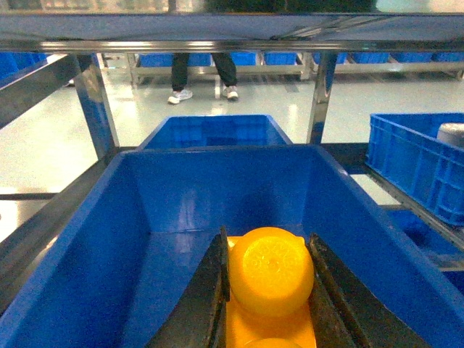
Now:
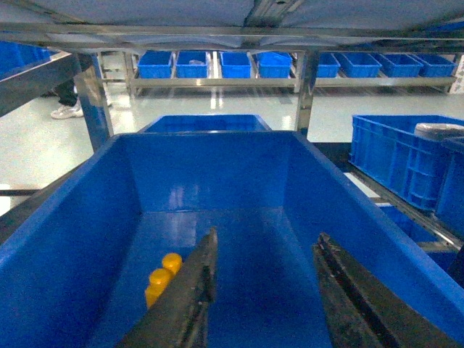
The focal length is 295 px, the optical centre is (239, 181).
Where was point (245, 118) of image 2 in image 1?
[256, 119]
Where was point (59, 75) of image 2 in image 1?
[57, 78]
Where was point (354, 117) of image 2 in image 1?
[372, 116]
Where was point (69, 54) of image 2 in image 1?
[67, 54]
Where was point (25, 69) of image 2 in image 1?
[20, 76]
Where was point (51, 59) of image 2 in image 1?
[47, 62]
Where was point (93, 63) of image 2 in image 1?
[93, 60]
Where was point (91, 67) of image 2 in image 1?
[91, 65]
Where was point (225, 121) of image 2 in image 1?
[234, 122]
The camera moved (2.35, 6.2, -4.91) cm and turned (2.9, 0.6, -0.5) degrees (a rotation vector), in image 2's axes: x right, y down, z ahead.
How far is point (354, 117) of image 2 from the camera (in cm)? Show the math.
Match in image 1: (372, 116)
Lens distortion: small
With the camera's turn undone = (372, 116) rotated by (-2.9, -0.6, 0.5) degrees = (368, 133)
Shift in y = 133 - 117 = 16 px
Pixels from centre = 133 - 181 = -48 px
Depth = (focal length * move down - pixels from centre * move ahead) / shift = (295 * 6.2 - (-48) * (-4.91)) / 16 = (1829 - 235.68) / 16 = 1593.32 / 16 = 99.6 cm
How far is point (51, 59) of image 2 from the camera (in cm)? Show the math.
Match in image 1: (47, 62)
Lens distortion: small
With the camera's turn undone = (47, 62) rotated by (-2.9, -0.6, 0.5) degrees = (47, 77)
Shift in y = 77 - 59 = 18 px
Pixels from centre = 77 - 181 = -104 px
Depth = (focal length * move down - pixels from centre * move ahead) / shift = (295 * 6.2 - (-104) * (-4.91)) / 18 = (1829 - 510.64) / 18 = 1318.36 / 18 = 73.2 cm
